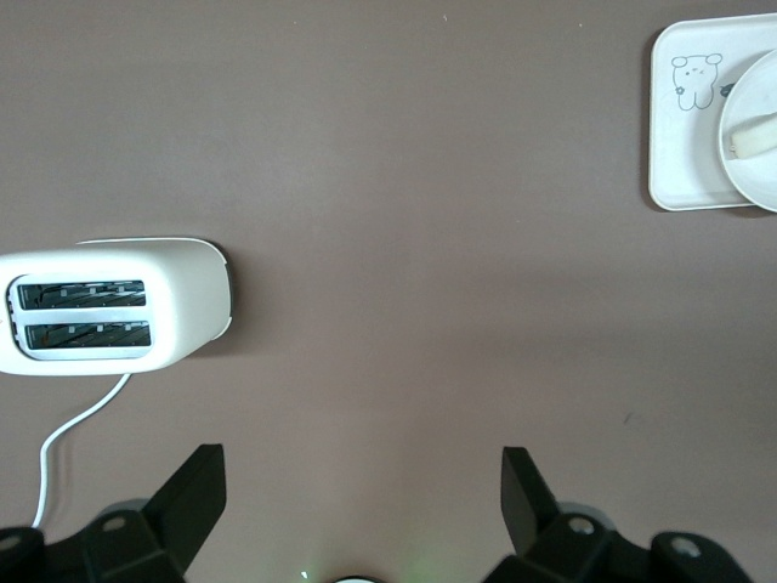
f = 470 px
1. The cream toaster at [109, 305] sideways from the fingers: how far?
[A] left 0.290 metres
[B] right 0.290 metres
[A] left 0.290 metres
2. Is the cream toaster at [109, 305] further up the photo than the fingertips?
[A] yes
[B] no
[A] yes
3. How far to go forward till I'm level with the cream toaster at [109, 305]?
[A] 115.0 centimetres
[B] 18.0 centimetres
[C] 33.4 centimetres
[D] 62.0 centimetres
[C] 33.4 centimetres
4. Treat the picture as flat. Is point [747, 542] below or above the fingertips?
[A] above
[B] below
[B] below
